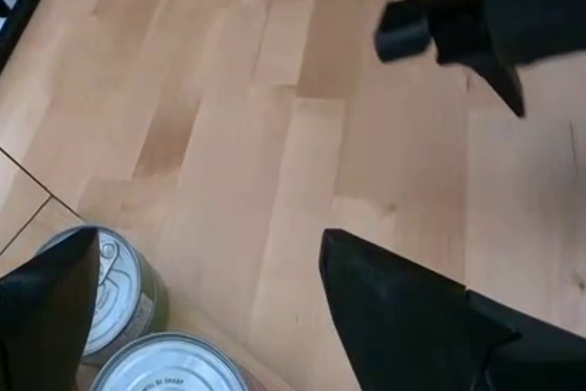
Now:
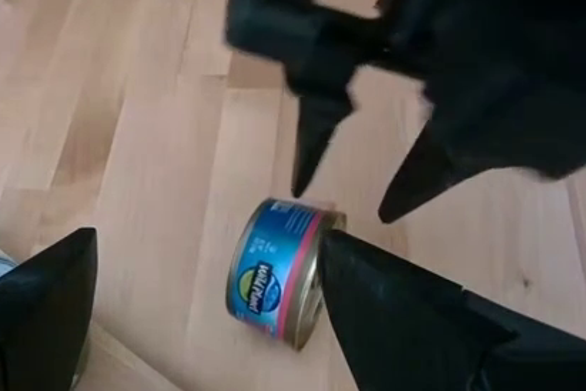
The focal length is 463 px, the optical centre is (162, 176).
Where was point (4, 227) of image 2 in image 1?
[90, 212]
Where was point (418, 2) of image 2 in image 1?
moved
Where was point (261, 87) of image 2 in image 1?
[326, 97]
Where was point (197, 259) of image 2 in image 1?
[264, 247]
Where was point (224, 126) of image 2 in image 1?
[292, 130]
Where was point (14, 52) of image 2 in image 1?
[101, 59]
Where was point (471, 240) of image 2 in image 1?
[527, 243]
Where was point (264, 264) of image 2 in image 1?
hidden
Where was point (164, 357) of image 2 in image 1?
[231, 331]
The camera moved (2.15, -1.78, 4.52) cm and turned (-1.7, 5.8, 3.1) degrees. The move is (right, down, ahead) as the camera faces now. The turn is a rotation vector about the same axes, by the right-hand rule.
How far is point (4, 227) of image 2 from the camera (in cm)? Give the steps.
In image 1: (90, 212)
Lens distortion: small
Without the rotation = (90, 212) rotated by (1.7, -5.8, -3.1) degrees = (43, 204)
Disparity in x = 43 − 4 = 39 px
Pixels from centre = 43 − 162 = -119 px
Depth = (focal length × move right − pixels from centre × move ahead) / disparity = (463 × 2.15 − (-119) × 4.52) / 39 = (995.45 − (-537.88)) / 39 = 1533.33 / 39 = 39.3 cm
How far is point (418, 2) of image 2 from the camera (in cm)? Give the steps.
In image 1: it moved, so can't triangulate
Depth ≈ 17.1 cm
